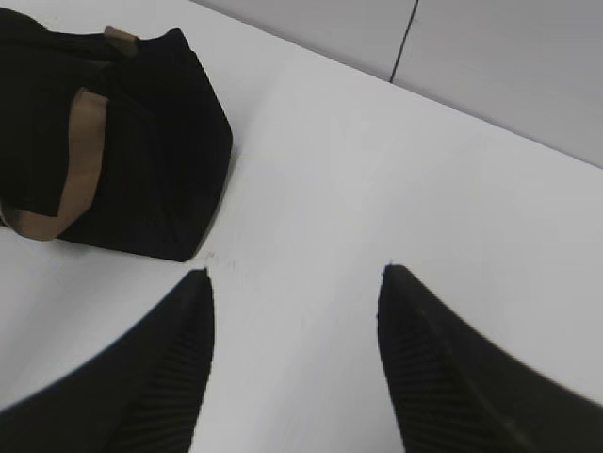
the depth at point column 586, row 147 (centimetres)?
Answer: It's roughly 56.0 centimetres from the lens.
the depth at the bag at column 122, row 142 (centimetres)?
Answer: It's roughly 36.2 centimetres from the lens.
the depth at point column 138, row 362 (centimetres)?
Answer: It's roughly 7.7 centimetres from the lens.
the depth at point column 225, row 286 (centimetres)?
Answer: It's roughly 47.5 centimetres from the lens.
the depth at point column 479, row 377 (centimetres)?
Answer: It's roughly 7.3 centimetres from the lens.
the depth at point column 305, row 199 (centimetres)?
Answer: It's roughly 52.2 centimetres from the lens.
